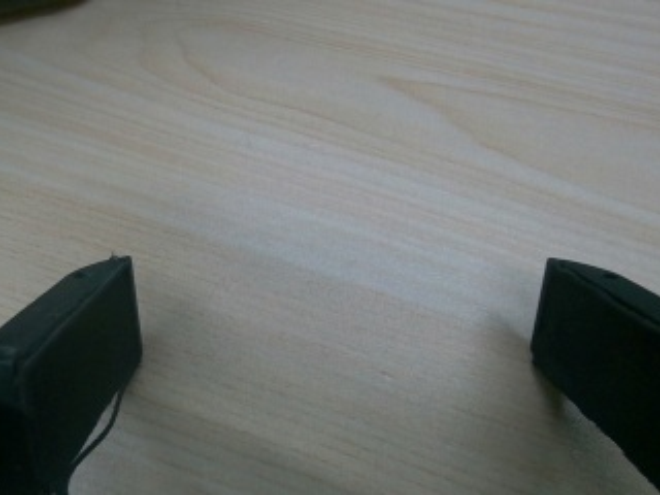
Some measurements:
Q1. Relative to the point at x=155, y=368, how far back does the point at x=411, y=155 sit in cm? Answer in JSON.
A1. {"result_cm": 3.3}

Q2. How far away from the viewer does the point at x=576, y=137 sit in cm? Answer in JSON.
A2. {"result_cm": 13.6}

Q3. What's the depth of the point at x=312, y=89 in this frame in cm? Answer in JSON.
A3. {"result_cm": 13.9}

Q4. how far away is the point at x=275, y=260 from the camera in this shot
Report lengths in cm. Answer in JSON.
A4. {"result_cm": 11.0}

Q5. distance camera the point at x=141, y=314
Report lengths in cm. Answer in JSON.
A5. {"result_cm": 10.1}

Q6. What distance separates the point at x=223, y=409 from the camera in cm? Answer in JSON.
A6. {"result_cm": 9.3}

